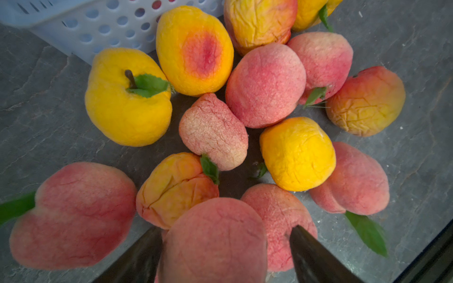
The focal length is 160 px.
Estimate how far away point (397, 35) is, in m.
0.238
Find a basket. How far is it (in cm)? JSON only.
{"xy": [82, 27], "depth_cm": 10.7}
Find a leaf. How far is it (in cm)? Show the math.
Pixel: (370, 231)
Edges: (360, 238), (379, 225)
Size in the image = sqrt((379 - 360)^2 + (238 - 225)^2) = 23 px
Actual size ≈ 2.0 cm
Distance from the camera = focal length * actual size / size in the image = 160 * 2.0 / 23 = 13.9 cm
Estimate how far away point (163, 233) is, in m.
0.135
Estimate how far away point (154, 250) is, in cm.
8.5
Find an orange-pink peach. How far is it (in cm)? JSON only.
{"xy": [354, 190], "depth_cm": 14.0}
